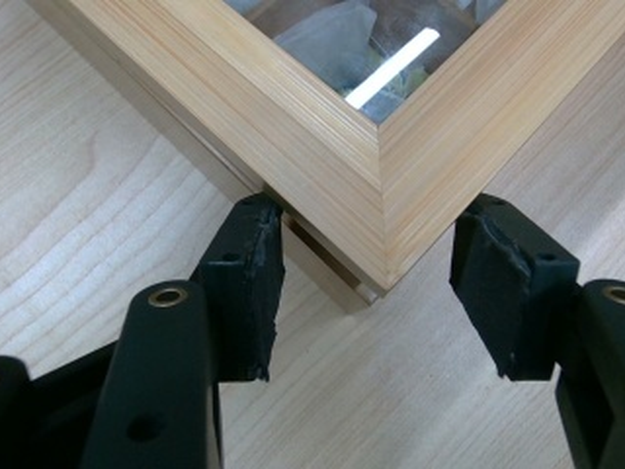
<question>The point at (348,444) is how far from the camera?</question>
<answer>The camera is 6 in from the point at (348,444).</answer>
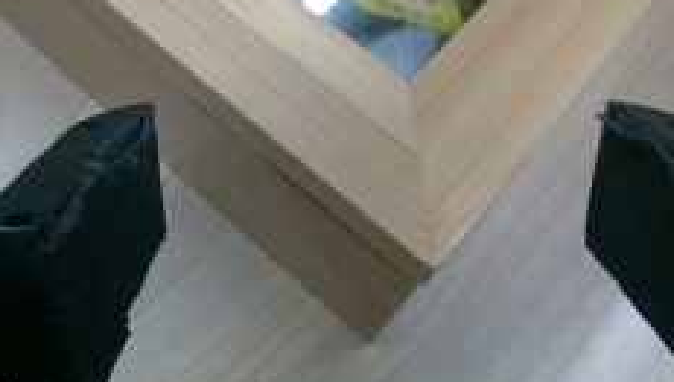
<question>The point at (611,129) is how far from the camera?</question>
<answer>The camera is 4 in from the point at (611,129).</answer>
